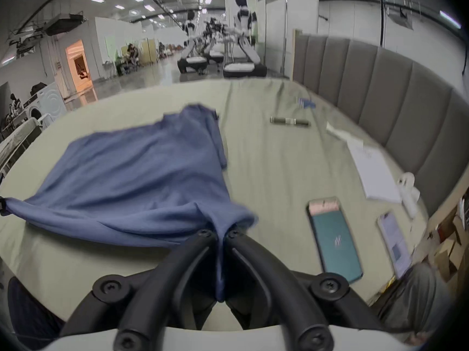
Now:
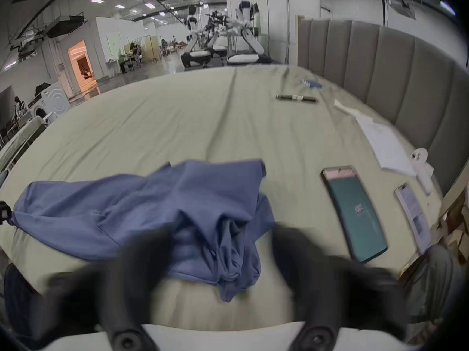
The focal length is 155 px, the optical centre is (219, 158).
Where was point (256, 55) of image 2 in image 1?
[252, 64]
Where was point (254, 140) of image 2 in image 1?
[246, 171]
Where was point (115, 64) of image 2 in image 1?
[112, 66]
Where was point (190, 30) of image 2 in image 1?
[188, 35]
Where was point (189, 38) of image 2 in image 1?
[186, 43]
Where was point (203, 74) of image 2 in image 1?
[198, 88]
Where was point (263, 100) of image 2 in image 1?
[257, 123]
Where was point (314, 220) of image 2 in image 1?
[295, 250]
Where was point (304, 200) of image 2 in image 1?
[287, 233]
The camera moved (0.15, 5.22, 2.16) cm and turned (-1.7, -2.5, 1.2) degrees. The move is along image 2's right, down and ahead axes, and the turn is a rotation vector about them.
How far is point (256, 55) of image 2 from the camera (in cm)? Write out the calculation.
In image 1: (252, 64)
Lens distortion: too large to triangulate
Depth ≈ 203.1 cm
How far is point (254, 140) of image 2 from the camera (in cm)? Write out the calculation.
In image 1: (246, 171)
Lens distortion: small
Without the rotation = (246, 171) rotated by (1.7, 2.5, -1.2) degrees = (253, 166)
Parallax in y = 166 - 140 = 26 px
Pixels from centre = 166 - 158 = 8 px
Depth = (focal length · move down - pixels from centre · move ahead) / parallax = (155 · 5.22 - 8 · 2.16) / 26 = (809.1 - 17.28) / 26 = 791.82 / 26 = 30.5 cm
